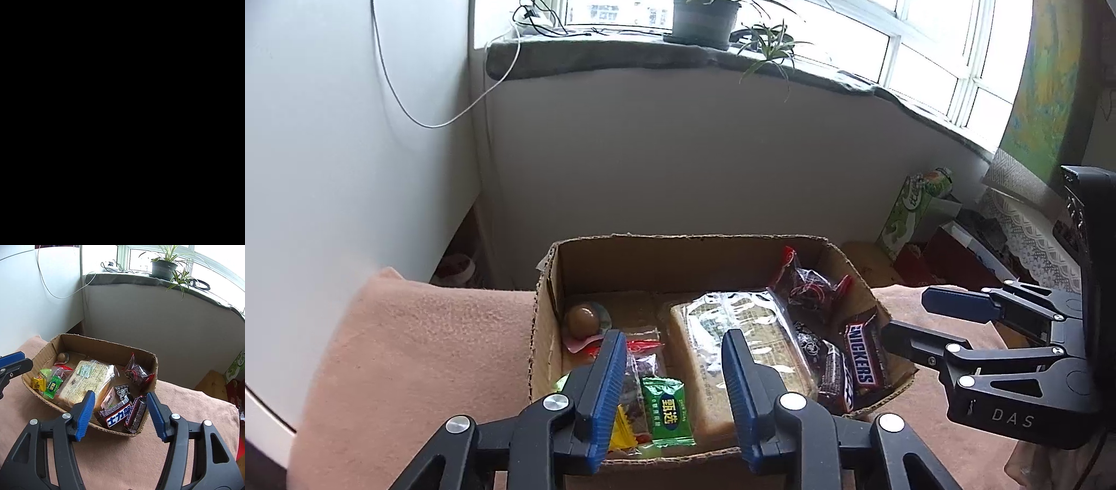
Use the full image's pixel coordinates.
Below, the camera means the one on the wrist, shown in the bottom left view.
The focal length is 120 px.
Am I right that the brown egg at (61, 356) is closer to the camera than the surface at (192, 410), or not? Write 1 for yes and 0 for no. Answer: 0
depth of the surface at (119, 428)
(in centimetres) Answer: about 19.4cm
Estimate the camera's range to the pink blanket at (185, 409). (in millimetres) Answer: about 225mm
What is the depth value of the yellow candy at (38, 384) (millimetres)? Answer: about 205mm
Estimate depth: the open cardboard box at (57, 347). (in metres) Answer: about 0.277m
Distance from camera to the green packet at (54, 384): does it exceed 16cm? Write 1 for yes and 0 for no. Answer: 1
